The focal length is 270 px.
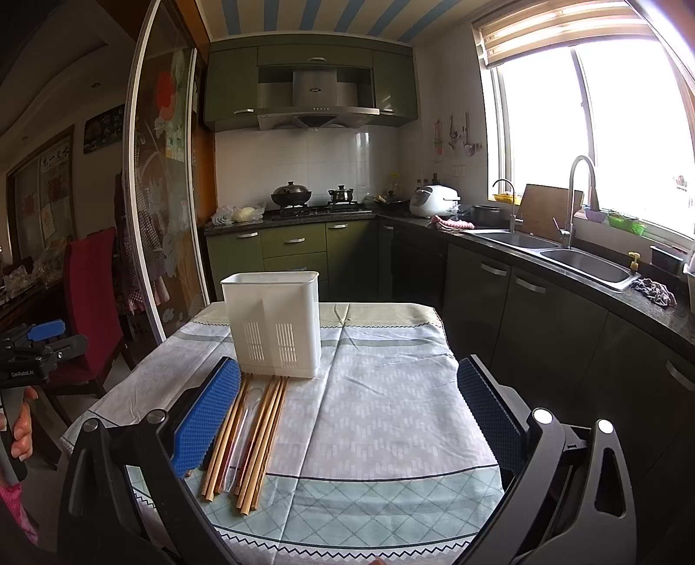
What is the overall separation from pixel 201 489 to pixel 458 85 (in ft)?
7.652

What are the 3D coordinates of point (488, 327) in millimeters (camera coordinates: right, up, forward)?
(573, -163, 956)

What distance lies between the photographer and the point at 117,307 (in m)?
1.553

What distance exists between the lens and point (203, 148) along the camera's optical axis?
171.5cm

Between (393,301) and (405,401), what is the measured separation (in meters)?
1.539

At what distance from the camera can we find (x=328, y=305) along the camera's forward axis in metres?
0.659

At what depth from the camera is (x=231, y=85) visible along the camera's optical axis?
1.477m

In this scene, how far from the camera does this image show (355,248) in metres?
2.008

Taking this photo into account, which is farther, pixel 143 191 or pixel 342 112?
pixel 342 112

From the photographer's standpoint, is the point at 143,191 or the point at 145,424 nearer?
the point at 145,424

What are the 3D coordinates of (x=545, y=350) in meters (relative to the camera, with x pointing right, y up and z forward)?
(0.641, -0.204, 0.662)

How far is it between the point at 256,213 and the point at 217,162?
0.671 meters

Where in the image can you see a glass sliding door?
[162,208]

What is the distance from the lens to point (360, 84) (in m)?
1.943

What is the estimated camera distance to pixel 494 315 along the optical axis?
0.909 m

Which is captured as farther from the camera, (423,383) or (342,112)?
(342,112)

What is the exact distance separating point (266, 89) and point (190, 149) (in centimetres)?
103.3

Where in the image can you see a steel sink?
(586, 265)

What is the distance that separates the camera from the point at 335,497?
214 millimetres
